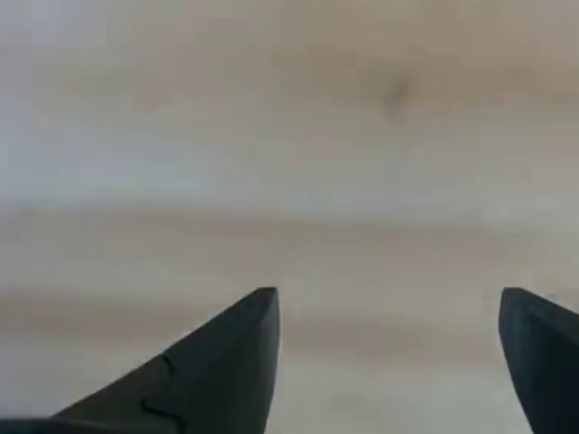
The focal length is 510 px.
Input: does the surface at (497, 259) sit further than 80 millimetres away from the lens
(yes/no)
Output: Yes
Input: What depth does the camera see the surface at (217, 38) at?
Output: 159 millimetres
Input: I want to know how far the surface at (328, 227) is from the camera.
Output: 182 millimetres
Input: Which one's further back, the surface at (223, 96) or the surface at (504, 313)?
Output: The surface at (223, 96)
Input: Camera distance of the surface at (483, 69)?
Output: 142 millimetres
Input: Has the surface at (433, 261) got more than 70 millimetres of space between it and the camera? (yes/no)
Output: Yes
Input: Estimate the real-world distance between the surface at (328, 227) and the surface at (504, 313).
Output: 88 millimetres
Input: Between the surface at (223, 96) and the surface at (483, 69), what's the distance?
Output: 81 millimetres
